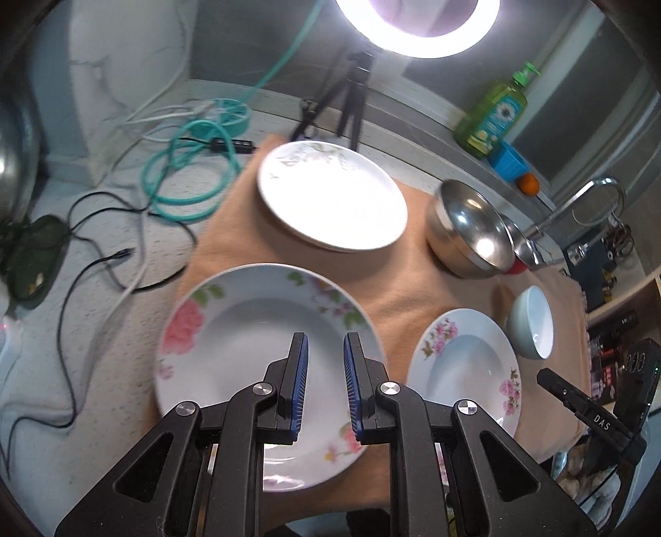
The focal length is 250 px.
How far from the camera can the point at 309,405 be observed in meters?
0.190

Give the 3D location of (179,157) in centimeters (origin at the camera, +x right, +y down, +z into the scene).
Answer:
(-21.5, -17.2, 30.0)

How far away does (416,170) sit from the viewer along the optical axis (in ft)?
1.597

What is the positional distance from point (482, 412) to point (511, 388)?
0.276 meters

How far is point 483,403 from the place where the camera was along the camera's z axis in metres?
0.231

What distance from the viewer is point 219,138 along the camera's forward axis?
32.2 cm

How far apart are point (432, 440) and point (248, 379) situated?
0.165 m

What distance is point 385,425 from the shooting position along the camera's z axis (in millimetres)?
65

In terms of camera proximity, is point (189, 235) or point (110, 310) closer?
point (110, 310)

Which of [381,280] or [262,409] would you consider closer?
[262,409]

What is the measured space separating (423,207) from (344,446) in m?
0.341

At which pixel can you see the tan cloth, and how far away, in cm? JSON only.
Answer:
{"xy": [392, 272], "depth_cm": 28.0}

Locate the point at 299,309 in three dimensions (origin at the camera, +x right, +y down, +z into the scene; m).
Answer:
(-0.023, 0.030, 0.211)

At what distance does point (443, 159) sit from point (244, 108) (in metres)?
0.414

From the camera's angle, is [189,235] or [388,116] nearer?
[189,235]

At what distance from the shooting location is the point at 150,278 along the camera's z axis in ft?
0.728

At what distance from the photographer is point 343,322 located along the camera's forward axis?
0.688 ft

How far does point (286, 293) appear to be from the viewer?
20.8 centimetres
